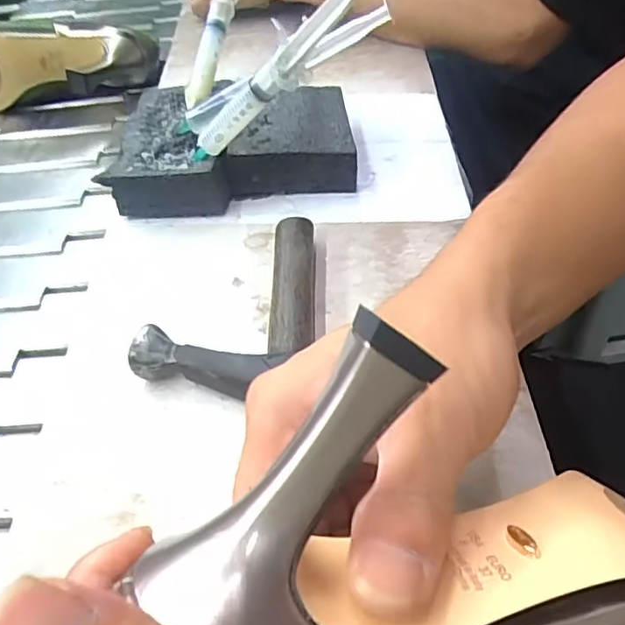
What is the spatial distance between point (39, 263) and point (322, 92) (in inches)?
10.50

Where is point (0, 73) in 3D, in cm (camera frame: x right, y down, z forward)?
(-33.3, -25.3, 65.1)

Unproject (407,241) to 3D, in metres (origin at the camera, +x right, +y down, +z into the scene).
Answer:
(0.061, -0.045, 0.373)

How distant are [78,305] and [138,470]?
0.678ft

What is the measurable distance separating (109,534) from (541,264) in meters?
0.220

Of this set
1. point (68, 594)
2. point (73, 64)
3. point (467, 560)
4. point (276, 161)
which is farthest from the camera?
point (73, 64)

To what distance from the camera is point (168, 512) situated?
26.1 cm

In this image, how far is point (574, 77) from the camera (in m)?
0.682

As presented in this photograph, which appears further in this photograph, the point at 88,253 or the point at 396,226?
the point at 88,253

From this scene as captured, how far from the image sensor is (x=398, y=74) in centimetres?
52.8

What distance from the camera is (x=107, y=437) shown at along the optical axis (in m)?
0.310

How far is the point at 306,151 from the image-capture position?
39.9 cm

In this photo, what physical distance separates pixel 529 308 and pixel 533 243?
0.025m

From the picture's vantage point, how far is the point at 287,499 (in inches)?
5.27

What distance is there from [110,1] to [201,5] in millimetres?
394

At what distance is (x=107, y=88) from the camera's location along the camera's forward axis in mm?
668

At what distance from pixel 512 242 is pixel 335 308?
0.452 ft

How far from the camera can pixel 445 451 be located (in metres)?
0.163

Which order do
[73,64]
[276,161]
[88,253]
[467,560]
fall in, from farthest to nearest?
[73,64]
[88,253]
[276,161]
[467,560]

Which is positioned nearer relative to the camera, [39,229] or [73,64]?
[39,229]

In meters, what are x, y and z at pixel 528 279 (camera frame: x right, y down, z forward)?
(0.084, -0.012, 0.222)

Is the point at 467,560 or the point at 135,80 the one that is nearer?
the point at 467,560

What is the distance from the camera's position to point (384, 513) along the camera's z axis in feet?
0.483
